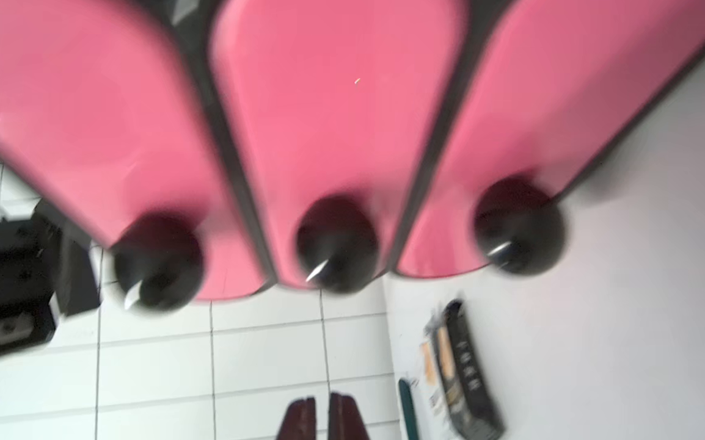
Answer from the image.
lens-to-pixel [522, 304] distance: 8.3 in
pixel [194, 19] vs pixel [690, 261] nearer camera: pixel [194, 19]
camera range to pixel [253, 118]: 3.1 in
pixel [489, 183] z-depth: 4.5 in
